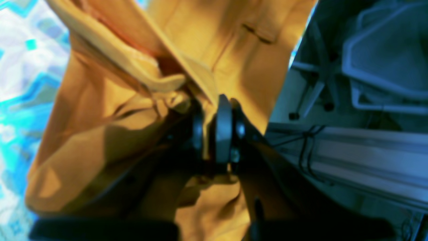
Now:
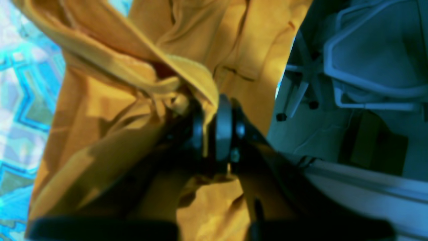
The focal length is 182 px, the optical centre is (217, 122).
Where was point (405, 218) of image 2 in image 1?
[412, 169]
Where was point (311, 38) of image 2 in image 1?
[330, 39]
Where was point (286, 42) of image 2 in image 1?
[305, 10]
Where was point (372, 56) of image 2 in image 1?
[393, 56]
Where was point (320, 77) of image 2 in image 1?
[337, 78]
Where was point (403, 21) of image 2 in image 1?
out of view
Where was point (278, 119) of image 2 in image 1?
[290, 118]
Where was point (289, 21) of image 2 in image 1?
out of view
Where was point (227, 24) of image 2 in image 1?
out of view
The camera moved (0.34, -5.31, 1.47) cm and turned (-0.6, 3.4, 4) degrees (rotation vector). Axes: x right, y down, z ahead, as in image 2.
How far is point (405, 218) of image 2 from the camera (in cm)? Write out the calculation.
Match in image 1: (412, 169)
Lens distortion: small
Without the rotation = (412, 169) rotated by (0.6, -3.4, -4) degrees = (392, 152)
Shift in y = 152 - 218 = -66 px
Pixels from centre = 152 - 122 = 30 px
Depth = (focal length * move down - pixels from centre * move ahead) / shift = (182 * (-5.31) - 30 * 1.47) / (-66) = (-966.42 - 44.1) / (-66) = -1010.52 / (-66) = 15.3 cm
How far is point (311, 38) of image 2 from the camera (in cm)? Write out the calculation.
Match in image 1: (330, 39)
Lens distortion: small
Without the rotation = (330, 39) rotated by (0.6, -3.4, -4) degrees = (310, 32)
Shift in y = 32 - 38 = -6 px, too small to triangulate
Depth by eye ~ 144.6 cm
